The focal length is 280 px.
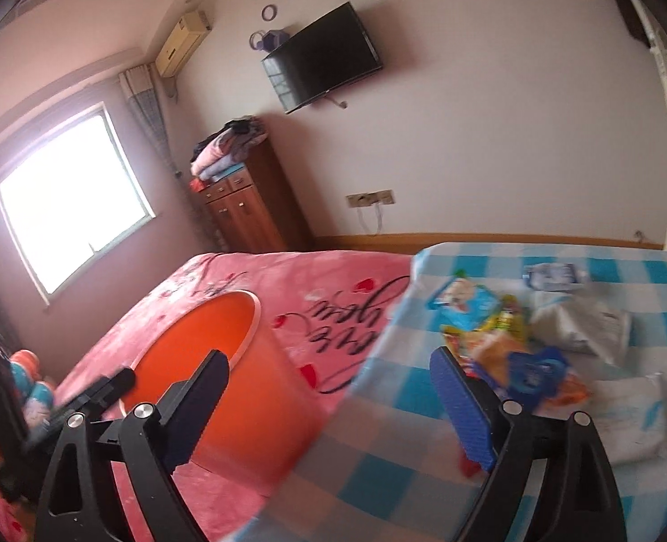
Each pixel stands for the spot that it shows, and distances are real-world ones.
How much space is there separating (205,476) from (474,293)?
526mm

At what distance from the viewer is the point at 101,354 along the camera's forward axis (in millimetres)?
1012

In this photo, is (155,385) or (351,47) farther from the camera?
(351,47)

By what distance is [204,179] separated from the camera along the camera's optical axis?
6.644 ft

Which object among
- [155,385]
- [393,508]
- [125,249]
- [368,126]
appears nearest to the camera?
[393,508]

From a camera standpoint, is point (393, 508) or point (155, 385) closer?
point (393, 508)

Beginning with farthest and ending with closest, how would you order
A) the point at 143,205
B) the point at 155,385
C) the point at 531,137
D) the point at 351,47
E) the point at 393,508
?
the point at 143,205 → the point at 351,47 → the point at 531,137 → the point at 155,385 → the point at 393,508

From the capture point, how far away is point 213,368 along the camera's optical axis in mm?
98

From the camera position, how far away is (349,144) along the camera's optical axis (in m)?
1.549

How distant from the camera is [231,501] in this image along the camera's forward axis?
300 mm

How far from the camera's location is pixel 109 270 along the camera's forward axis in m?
1.895

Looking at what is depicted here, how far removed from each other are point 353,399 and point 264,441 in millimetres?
110

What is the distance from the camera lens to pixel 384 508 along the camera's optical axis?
0.172 meters

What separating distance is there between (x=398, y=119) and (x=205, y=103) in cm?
179.4

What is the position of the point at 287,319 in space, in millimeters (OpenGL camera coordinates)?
(-113, -119, -662)

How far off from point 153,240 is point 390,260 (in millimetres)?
2417

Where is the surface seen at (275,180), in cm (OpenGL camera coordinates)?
(-43.0, 67.4, -195.8)

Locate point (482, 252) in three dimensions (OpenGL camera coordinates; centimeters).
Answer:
(24.3, 3.1, -40.7)

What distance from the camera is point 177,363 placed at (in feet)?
1.080

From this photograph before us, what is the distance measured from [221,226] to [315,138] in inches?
52.07

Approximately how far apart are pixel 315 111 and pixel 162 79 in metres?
1.918

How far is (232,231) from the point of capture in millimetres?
2385

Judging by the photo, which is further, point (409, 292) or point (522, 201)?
point (522, 201)
